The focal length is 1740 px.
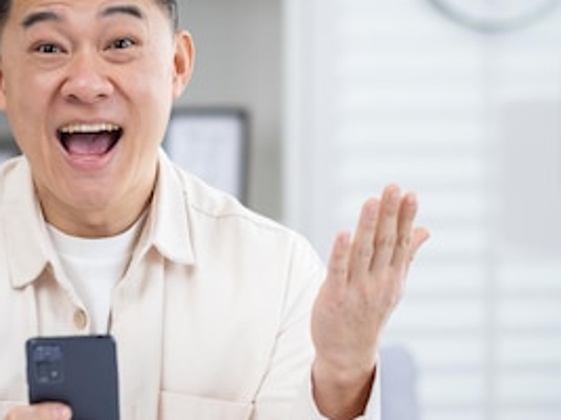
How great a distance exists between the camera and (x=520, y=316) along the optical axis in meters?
4.11

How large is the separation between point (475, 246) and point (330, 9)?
654 mm

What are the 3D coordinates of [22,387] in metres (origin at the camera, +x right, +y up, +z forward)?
(-0.27, -0.19, 1.83)

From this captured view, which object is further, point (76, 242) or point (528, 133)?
point (528, 133)

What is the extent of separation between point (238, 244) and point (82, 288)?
0.60ft

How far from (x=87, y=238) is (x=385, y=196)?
0.57 meters

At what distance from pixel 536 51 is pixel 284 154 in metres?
0.67

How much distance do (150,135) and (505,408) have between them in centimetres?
239

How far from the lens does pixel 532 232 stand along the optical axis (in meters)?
4.12

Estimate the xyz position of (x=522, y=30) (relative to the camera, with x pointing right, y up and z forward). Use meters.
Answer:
(0.57, 0.42, 4.13)

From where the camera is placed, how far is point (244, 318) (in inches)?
74.9

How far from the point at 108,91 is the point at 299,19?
2245 millimetres

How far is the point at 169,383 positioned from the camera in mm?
1872

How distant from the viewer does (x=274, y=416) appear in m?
1.87

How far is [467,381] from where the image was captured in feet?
13.4

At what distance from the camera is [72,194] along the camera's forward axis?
6.10ft

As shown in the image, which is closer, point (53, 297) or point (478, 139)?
point (53, 297)

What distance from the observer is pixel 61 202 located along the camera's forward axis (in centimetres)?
189

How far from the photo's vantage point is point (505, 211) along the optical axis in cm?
411

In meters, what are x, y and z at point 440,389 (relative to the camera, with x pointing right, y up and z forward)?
(0.38, -0.42, 4.10)

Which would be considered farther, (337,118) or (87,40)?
(337,118)
